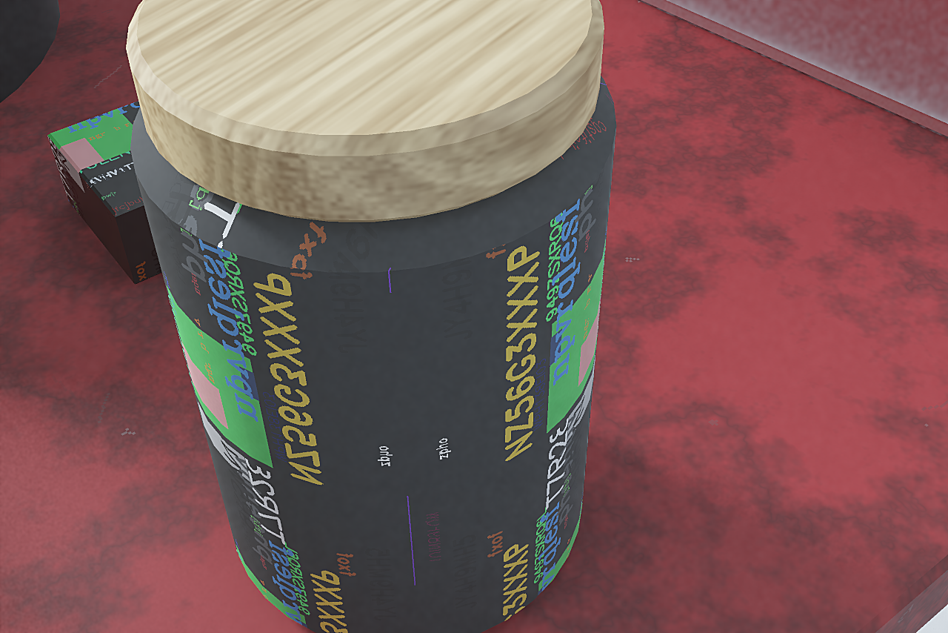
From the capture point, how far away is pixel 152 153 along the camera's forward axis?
0.587ft

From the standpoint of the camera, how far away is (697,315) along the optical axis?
0.314 metres

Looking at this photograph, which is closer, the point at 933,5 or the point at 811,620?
the point at 811,620

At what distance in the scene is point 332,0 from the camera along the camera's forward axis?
0.589 feet

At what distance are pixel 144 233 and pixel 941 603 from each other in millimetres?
227

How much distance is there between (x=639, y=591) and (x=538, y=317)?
3.72 inches

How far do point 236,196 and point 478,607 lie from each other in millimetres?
107

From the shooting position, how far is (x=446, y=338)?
175 mm

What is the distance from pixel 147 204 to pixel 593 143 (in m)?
0.071

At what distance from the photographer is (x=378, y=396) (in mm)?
182

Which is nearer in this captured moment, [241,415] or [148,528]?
[241,415]

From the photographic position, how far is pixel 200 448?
0.926 feet

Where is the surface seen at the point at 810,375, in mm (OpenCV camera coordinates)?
(88, 15, 297)

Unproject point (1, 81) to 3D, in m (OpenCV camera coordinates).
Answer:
(-0.162, -0.080, 0.391)

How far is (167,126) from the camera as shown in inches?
6.45

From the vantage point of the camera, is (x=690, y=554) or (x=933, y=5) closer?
(x=690, y=554)

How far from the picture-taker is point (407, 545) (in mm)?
210
